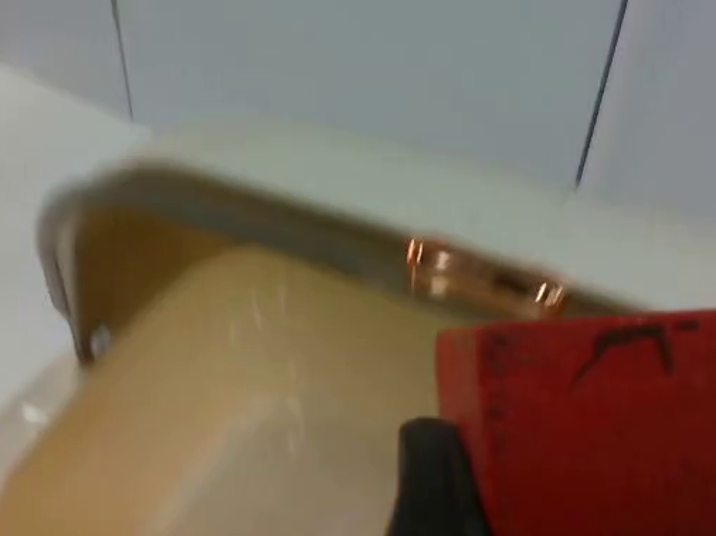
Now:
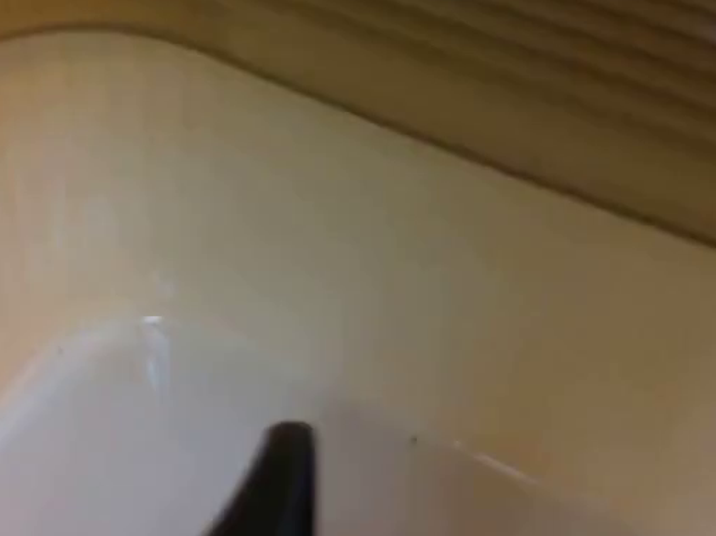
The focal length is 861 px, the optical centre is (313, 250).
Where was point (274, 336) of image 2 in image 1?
[374, 410]
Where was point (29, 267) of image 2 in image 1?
[220, 371]
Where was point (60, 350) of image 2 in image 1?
[237, 423]
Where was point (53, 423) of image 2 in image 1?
[237, 469]
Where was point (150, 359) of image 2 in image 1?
[294, 427]
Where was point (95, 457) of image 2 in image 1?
[264, 490]
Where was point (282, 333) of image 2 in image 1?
[379, 408]
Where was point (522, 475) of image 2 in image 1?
hidden
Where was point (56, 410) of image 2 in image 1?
[238, 461]
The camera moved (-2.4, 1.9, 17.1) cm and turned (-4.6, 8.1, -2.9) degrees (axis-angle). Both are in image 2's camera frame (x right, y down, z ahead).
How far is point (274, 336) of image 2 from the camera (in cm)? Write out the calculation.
Match in image 1: (374, 410)
Lens distortion: small
With the camera's turn undone = (374, 410) rotated by (4.6, -8.1, 2.9) degrees = (246, 339)
Parallax in x = 246 - 274 = -28 px
Pixels from centre = 246 - 313 = -67 px
Depth = (focal length * move right - pixels from centre * move ahead) / parallax = (861 * (-2.4) - (-67) * 17.1) / (-28) = (-2066.4 - (-1145.7)) / (-28) = -920.7 / (-28) = 32.9 cm
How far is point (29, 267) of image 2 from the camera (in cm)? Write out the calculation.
Match in image 1: (220, 371)
Lens distortion: small
With the camera's turn undone = (220, 371) rotated by (4.6, -8.1, 2.9) degrees = (91, 295)
Parallax in x = 91 - 29 = 62 px
Pixels from centre = 91 - 313 = -222 px
Depth = (focal length * move right - pixels from centre * move ahead) / parallax = (861 * (-2.4) - (-222) * 17.1) / 62 = (-2066.4 - (-3796.2)) / 62 = 1729.8 / 62 = 27.9 cm
